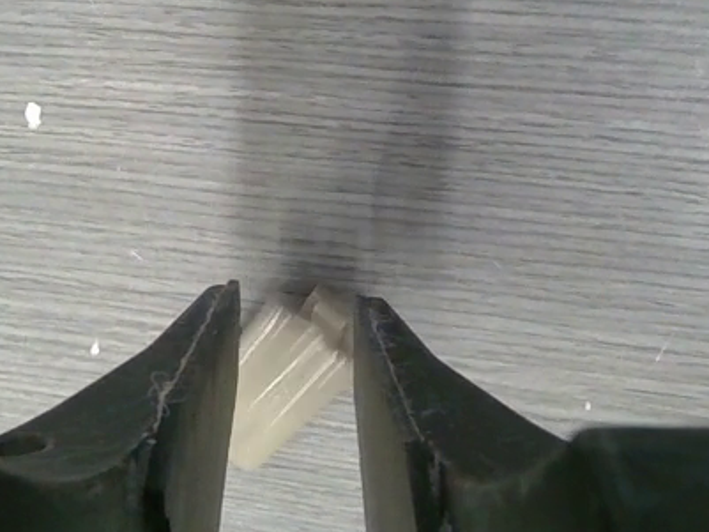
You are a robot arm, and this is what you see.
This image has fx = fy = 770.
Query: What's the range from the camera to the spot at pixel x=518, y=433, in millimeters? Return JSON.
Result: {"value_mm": 83}
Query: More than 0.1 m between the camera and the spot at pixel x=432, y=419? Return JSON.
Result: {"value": false}
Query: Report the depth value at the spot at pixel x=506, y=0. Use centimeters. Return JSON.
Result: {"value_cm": 12.9}
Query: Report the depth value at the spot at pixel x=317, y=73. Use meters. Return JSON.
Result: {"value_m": 0.141}
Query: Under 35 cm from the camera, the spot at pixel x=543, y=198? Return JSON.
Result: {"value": true}
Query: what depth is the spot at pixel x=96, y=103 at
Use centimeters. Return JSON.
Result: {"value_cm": 15.1}
